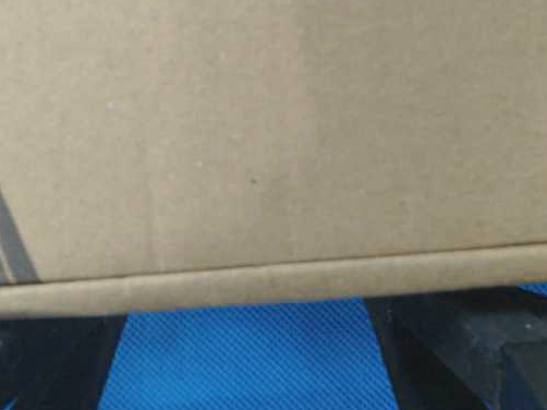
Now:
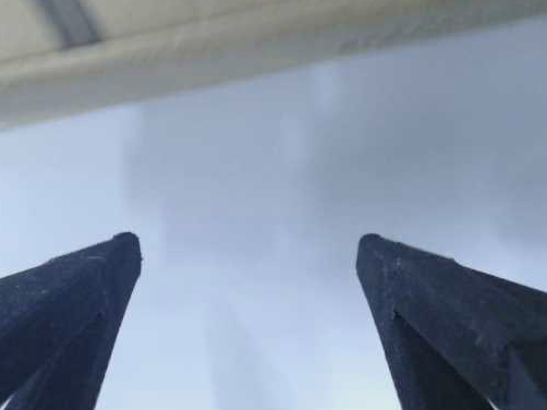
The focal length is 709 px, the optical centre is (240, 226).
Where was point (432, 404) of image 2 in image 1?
on the gripper
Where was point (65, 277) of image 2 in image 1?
on the gripper
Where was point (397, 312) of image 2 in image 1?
on the gripper
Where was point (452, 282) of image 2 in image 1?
on the gripper
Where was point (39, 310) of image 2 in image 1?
on the gripper
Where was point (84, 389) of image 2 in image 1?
on the gripper
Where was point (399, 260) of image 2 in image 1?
on the gripper
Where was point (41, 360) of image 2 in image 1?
on the gripper
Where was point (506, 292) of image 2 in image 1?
on the gripper
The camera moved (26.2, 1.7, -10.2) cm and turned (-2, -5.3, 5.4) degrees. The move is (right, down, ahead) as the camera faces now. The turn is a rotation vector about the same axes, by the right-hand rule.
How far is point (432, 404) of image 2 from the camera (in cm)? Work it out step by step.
In image 1: it moves with the camera, so can't triangulate
Estimated depth: about 12.0 cm
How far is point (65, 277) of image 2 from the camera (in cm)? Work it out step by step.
In image 1: it moves with the camera, so can't triangulate
Estimated depth: about 11.8 cm
